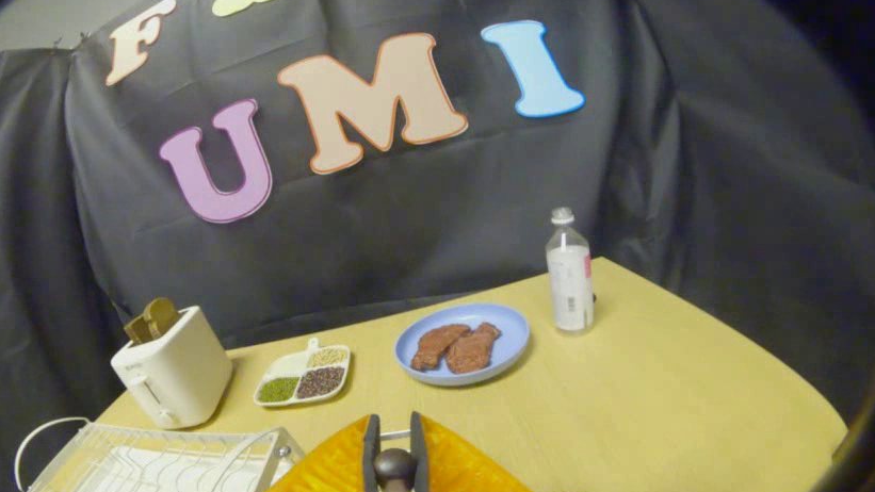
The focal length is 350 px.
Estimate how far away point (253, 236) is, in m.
0.82
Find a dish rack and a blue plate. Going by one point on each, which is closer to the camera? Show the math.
Dish rack: at (156, 470), depth ~ 34.3 cm
Blue plate: at (501, 315), depth ~ 54.1 cm
Depths: 34.3 < 54.1
Closer to the camera: dish rack
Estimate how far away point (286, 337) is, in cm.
91.9
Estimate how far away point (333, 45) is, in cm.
63.9
